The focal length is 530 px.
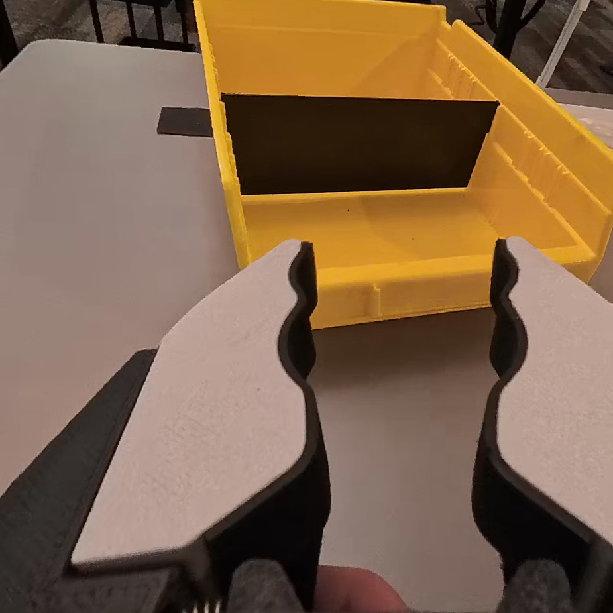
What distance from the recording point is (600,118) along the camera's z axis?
540mm

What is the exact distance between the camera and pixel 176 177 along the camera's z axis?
1.372 feet

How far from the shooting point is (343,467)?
25.1 cm

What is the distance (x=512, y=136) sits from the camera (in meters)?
0.356
